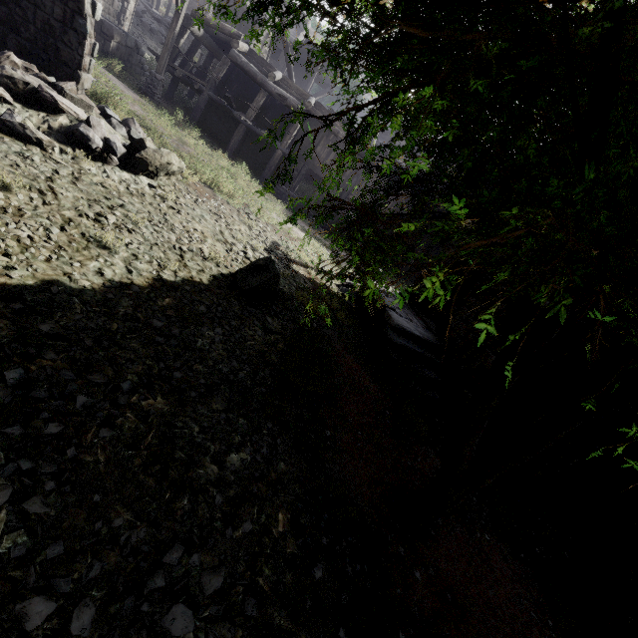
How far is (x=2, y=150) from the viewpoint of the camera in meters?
5.73

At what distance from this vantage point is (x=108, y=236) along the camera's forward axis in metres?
5.75

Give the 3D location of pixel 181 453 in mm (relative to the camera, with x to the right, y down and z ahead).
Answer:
(-1646, 1610, 3830)

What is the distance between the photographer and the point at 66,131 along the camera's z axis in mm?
6867

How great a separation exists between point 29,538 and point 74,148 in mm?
7667

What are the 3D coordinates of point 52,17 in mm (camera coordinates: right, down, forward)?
(-6714, -7592, 8031)

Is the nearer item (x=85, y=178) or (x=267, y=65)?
(x=85, y=178)

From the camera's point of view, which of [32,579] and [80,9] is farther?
[80,9]

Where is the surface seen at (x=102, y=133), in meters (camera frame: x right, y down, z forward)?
(-5.12, -4.39, 7.53)

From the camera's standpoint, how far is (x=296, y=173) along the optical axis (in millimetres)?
21062

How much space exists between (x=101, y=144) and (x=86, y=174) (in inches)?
38.0

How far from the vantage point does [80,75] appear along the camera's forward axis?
28.2 feet

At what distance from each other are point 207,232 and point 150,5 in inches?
1496

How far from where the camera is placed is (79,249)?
5180mm

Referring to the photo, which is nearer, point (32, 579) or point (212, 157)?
point (32, 579)

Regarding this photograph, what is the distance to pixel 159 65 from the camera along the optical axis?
15375 mm

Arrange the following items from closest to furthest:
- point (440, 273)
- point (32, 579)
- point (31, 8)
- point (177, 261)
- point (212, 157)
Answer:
1. point (440, 273)
2. point (32, 579)
3. point (177, 261)
4. point (31, 8)
5. point (212, 157)

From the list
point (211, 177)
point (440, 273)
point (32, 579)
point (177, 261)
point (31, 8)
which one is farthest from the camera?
point (211, 177)

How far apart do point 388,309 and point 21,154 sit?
32.0 feet

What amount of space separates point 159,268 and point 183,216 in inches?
112

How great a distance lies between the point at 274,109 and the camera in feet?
63.5

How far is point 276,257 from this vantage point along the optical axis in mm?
10539

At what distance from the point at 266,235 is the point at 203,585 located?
10.4 meters
